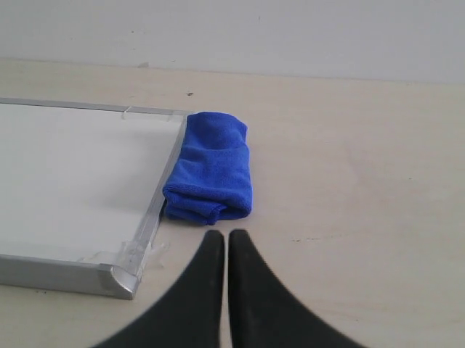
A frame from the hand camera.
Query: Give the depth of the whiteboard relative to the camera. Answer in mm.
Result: Estimated at 403 mm.
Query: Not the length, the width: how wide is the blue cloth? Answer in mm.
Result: About 85 mm across.
